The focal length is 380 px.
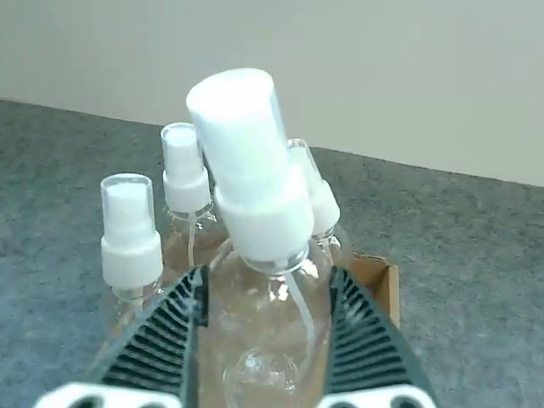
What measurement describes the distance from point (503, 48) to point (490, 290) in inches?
7.38

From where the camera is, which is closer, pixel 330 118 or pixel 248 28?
pixel 248 28

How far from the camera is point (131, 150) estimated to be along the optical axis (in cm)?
39.4

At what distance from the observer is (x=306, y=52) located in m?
0.340

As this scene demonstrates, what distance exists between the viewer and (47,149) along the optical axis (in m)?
0.393

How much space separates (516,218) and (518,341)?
12.2 cm

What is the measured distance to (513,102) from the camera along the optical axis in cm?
32.5

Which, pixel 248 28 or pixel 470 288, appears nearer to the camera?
pixel 470 288

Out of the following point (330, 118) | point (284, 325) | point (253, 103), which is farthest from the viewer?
point (330, 118)

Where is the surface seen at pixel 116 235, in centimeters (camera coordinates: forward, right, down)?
(14.1, -6.1, 1.2)

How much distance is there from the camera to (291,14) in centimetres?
32.3

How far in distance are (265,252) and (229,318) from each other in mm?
28

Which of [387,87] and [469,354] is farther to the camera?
[387,87]

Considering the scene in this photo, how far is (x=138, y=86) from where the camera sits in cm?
40.7

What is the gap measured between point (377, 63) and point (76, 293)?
0.299m

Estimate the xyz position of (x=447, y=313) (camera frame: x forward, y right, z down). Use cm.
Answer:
(26.1, 11.3, 7.4)

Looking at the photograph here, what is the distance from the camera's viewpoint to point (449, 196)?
0.347 meters

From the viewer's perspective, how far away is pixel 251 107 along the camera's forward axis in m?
0.082

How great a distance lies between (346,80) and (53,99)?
341mm

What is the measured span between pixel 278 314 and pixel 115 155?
0.332 m

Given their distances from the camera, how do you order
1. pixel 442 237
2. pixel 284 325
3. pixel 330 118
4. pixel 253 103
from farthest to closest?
pixel 330 118 → pixel 442 237 → pixel 284 325 → pixel 253 103

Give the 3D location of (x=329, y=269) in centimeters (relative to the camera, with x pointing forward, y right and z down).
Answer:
(11.6, 1.4, 2.0)

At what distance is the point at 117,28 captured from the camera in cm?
37.2
